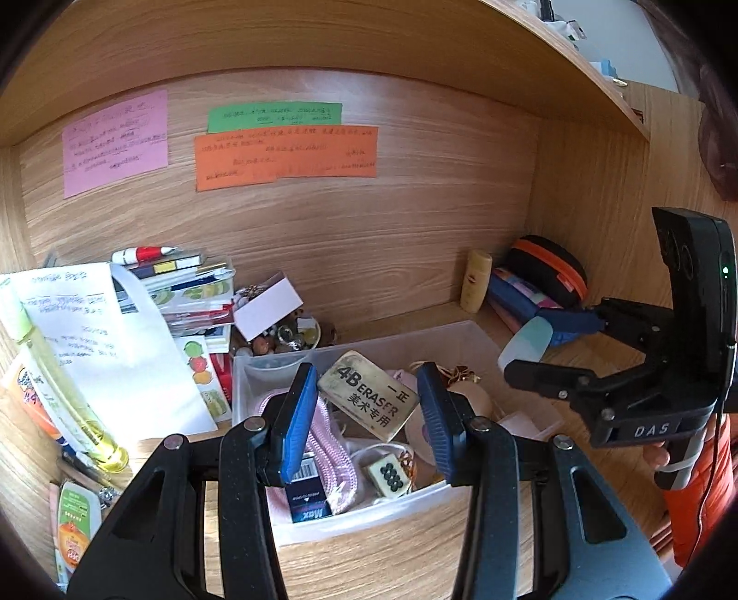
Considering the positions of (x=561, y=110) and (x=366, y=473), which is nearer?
(x=366, y=473)

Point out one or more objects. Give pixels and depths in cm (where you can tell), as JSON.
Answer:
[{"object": "tube", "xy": [528, 345], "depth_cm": 16.1}, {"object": "mahjong tile", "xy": [391, 478], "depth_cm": 17.9}, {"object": "clear plastic bin", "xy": [351, 522]}]

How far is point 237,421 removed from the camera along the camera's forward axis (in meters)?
0.179

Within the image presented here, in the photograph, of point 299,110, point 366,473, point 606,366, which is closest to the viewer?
point 366,473

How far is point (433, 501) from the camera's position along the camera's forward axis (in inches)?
7.30

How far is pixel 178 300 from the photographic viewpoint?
0.654 feet

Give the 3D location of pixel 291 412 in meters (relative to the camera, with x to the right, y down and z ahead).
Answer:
(-0.025, 0.037, 0.084)

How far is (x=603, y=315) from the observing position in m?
0.161

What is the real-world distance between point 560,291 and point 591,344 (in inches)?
4.99

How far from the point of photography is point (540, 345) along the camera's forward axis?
0.548ft

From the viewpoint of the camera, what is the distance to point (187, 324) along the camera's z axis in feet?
0.661

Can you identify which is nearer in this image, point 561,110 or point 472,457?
point 472,457

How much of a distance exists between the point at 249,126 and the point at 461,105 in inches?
10.96

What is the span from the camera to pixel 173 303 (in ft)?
0.635

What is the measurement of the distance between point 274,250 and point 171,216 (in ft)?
0.432

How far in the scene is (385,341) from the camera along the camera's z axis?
27.9 cm

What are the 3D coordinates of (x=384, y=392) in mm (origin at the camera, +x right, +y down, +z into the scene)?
(6, 39, 114)

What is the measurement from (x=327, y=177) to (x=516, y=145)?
1.068 feet
